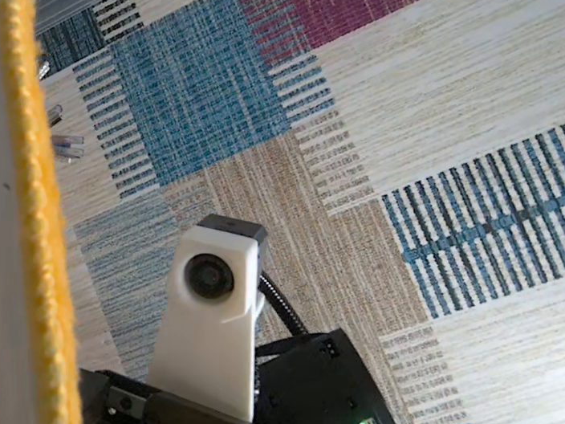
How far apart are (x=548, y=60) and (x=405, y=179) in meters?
0.208

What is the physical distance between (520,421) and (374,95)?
0.420m

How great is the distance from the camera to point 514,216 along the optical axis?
2.730 ft

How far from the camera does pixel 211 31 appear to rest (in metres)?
0.793

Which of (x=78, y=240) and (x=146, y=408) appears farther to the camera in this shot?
(x=78, y=240)

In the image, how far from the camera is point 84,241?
29.68 inches

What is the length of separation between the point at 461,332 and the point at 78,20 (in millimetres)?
652

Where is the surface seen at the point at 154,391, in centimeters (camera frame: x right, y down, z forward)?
(-5.9, 7.9, 25.1)

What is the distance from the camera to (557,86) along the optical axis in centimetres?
84.6

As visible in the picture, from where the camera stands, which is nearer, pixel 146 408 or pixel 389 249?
pixel 146 408

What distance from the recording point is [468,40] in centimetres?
83.6

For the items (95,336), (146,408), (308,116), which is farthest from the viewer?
(308,116)

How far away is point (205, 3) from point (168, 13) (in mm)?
53

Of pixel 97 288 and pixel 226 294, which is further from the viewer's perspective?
pixel 97 288

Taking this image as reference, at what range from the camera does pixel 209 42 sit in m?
0.792

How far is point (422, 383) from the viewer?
810 millimetres

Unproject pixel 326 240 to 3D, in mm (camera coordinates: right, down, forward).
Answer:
(47, 36, 803)

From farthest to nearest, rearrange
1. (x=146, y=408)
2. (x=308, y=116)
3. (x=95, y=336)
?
(x=308, y=116), (x=95, y=336), (x=146, y=408)

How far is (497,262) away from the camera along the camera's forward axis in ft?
2.716

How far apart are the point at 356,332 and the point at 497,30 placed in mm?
398

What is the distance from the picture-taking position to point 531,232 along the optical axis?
83.4 centimetres

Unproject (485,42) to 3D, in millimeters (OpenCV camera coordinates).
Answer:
(231, -199, 838)

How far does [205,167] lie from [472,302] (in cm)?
36.9
